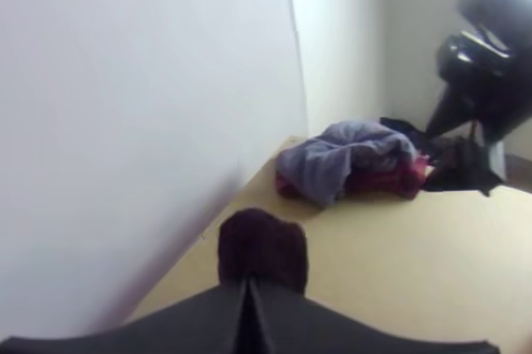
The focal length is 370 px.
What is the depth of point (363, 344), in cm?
5.0
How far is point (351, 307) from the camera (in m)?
0.523
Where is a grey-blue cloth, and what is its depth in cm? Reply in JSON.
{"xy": [358, 144], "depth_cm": 64.9}
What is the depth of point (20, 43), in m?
0.428
